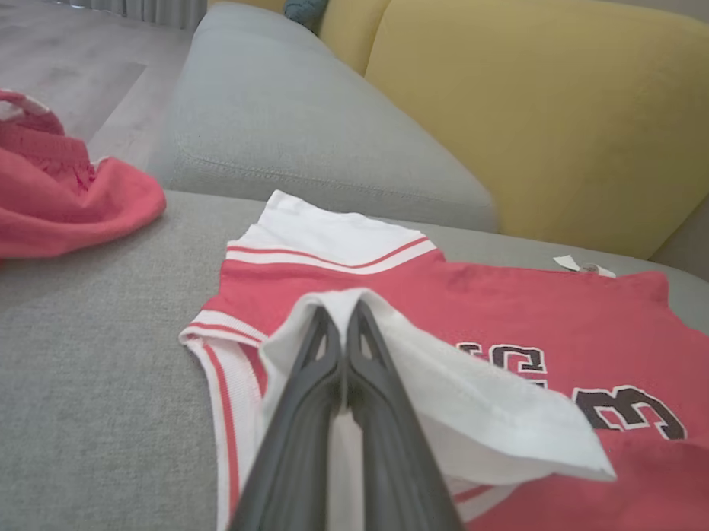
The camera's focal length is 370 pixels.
> Given the spot at x=232, y=100 and the spot at x=118, y=386, return the one farther from the camera. Return JSON.
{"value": "spot at x=232, y=100"}
> Given the spot at x=457, y=101 and the spot at x=632, y=418, return the one farther from the camera. Return JSON.
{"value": "spot at x=457, y=101"}
> How far back from the lens is the spot at x=232, y=231? Use cm. Return JSON.
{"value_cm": 27.6}
> What's the as-the-crow-flies distance from the spot at x=148, y=199 to the spot at x=232, y=231? Use cm. Return JSON.
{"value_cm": 6.1}
